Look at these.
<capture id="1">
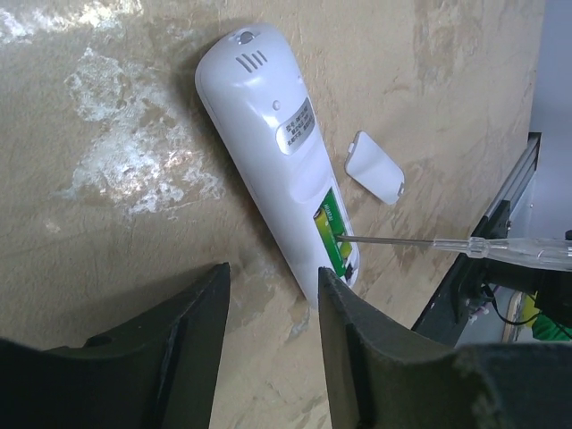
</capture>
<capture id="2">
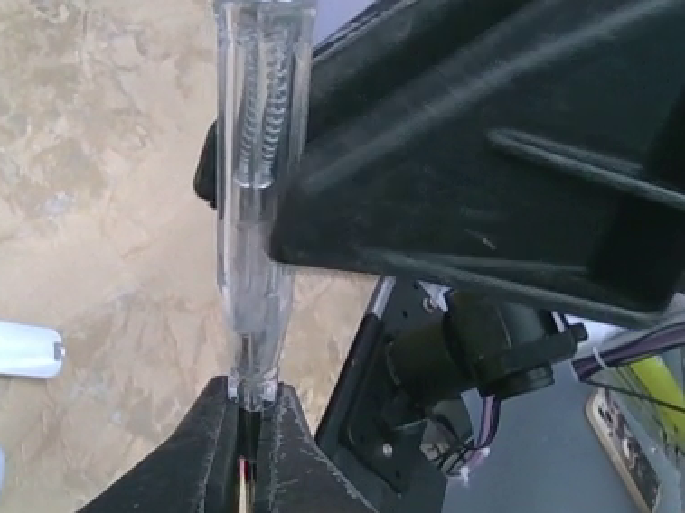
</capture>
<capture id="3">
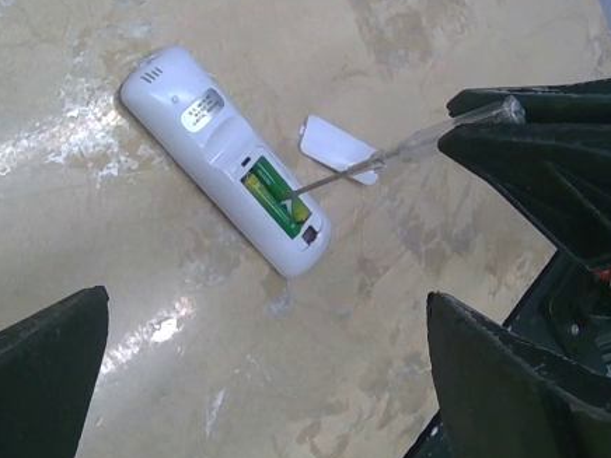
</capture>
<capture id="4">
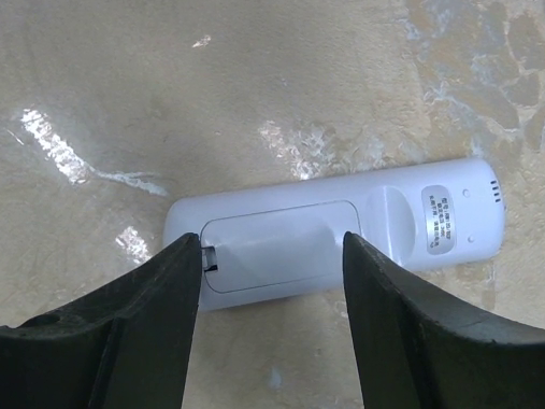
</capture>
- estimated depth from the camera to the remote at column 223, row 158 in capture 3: 11.0 inches
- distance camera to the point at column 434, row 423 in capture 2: 22.1 inches
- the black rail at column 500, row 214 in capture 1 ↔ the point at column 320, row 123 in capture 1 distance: 16.3 inches
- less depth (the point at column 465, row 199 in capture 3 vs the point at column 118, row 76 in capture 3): the point at column 118, row 76 in capture 3
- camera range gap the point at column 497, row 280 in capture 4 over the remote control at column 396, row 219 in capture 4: 1.2 inches
